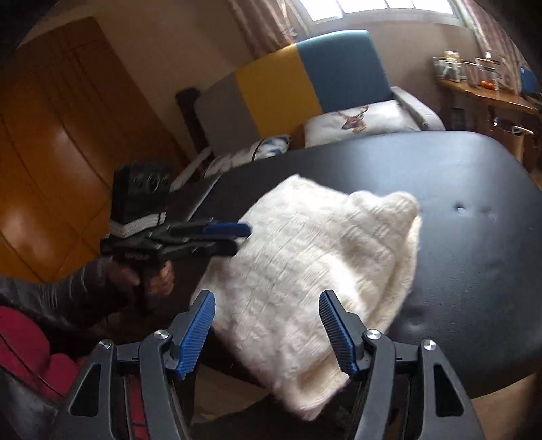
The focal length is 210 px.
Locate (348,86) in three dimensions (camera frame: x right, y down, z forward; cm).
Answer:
(38.5, -70.7, 74.2)

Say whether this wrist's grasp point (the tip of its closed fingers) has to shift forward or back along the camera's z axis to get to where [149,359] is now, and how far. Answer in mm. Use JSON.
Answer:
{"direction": "back", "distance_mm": 70}

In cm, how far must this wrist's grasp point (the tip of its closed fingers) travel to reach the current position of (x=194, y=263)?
33.2

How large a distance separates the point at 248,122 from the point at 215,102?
0.882 ft

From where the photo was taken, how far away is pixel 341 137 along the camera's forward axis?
72.2cm

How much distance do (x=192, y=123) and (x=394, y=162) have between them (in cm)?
135.1

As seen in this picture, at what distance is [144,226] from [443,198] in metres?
0.439

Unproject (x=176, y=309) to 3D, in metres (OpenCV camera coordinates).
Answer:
(-0.169, 0.138, 0.351)

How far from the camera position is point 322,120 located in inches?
31.16

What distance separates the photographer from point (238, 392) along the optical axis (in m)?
0.205

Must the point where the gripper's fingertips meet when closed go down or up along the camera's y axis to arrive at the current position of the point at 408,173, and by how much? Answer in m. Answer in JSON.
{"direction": "up", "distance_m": 0.155}

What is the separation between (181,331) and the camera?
8.1 cm

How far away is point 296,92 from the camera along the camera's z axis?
855 millimetres

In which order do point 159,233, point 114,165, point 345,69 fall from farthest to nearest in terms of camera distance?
point 114,165 > point 345,69 > point 159,233

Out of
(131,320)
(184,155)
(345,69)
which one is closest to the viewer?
(131,320)

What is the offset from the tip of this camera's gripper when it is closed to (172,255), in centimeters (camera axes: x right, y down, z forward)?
(-9.5, -1.8, 6.3)

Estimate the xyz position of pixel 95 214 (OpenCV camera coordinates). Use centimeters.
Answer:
(-108.9, -13.9, 98.6)

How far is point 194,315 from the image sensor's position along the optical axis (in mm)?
94

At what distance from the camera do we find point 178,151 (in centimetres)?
161.5

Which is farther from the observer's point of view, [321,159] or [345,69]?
[345,69]

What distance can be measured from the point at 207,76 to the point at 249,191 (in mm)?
1223

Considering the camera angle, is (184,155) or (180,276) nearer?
(180,276)

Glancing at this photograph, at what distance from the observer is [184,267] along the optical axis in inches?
16.90

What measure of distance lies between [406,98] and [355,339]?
0.928 meters

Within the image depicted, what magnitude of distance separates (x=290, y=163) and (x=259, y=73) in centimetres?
74.4

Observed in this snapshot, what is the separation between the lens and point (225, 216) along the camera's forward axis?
493 mm

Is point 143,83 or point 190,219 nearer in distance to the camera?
point 190,219
